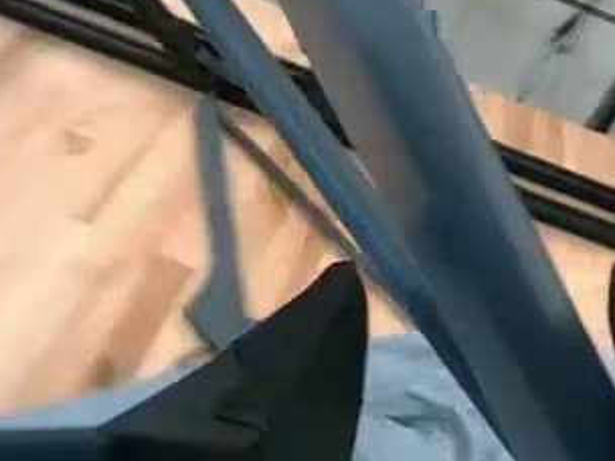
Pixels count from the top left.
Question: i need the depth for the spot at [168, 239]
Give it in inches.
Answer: 22.3 inches

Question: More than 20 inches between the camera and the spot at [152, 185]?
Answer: Yep

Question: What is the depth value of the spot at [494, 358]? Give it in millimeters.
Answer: 89 millimeters

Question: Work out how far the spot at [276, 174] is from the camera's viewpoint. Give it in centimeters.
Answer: 62.1 centimeters

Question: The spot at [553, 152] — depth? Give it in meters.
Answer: 0.718 meters

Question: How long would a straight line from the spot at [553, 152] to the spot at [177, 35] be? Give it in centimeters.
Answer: 42.4 centimeters

